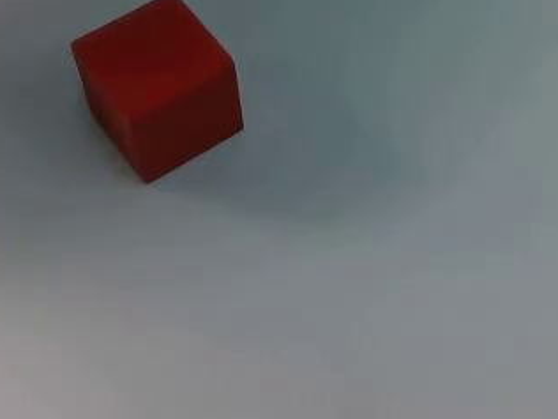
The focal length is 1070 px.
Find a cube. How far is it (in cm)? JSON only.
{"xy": [159, 83], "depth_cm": 42.2}
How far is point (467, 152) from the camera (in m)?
0.459
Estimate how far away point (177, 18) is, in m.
0.444
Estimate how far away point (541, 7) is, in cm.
51.0
